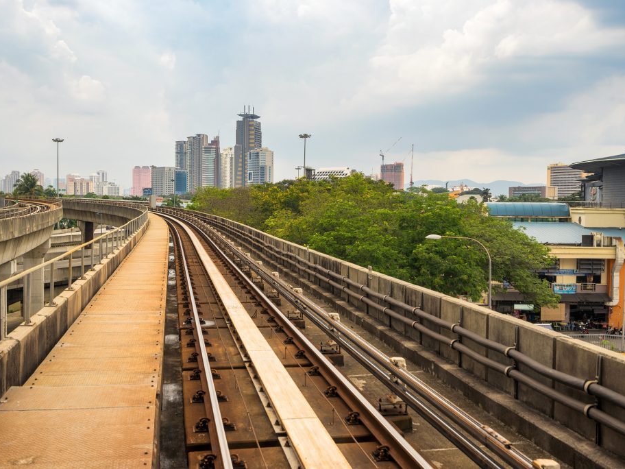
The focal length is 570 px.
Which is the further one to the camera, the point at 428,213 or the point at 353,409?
the point at 428,213

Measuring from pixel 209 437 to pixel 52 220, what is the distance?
43754mm

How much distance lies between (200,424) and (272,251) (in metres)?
20.2

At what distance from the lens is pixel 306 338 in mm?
11781

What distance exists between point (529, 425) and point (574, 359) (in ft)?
3.25

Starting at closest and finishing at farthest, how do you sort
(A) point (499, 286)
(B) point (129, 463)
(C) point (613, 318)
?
(B) point (129, 463) → (A) point (499, 286) → (C) point (613, 318)

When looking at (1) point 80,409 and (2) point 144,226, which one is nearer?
(1) point 80,409

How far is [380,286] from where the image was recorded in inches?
523

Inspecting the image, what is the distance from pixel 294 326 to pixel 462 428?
636cm

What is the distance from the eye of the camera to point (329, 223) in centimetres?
4484

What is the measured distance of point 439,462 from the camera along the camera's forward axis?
21.8 feet

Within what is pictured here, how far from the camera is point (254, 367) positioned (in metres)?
9.43

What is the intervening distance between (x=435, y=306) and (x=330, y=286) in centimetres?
732

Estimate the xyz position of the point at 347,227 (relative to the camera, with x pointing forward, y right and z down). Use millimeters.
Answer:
(40106, 2458, -452)

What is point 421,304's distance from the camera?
35.9ft

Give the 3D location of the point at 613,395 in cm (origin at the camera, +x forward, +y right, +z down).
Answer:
(599, 310, 166)

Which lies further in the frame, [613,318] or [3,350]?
[613,318]

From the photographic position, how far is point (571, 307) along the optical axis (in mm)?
63670

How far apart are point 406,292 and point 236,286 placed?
8869 millimetres

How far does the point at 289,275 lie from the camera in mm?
22286

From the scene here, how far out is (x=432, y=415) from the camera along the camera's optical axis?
698cm

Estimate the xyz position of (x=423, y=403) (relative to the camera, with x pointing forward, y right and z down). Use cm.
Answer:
(774, 150, 227)

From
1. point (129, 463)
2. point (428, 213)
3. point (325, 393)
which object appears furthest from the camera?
point (428, 213)
